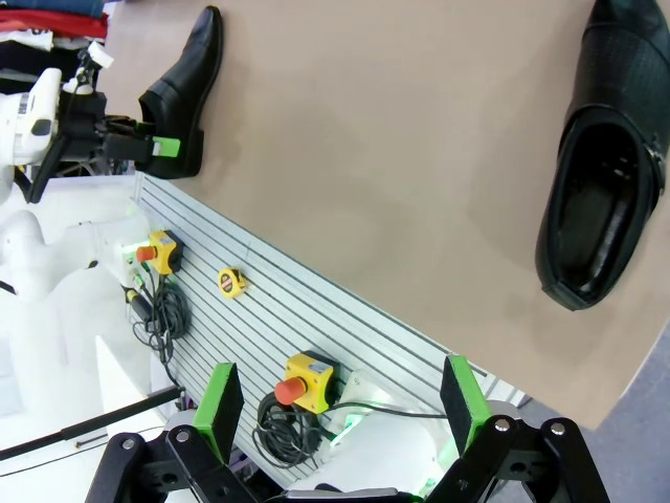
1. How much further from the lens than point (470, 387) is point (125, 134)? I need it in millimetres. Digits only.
298
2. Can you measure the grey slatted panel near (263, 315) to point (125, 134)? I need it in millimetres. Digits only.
426
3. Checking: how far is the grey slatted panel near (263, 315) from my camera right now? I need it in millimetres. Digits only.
717
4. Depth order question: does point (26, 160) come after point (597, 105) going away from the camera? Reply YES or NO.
YES.
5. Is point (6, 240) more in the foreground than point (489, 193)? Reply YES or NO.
NO.
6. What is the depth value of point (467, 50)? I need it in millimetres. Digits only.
299
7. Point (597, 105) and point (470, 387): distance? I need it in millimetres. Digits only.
181
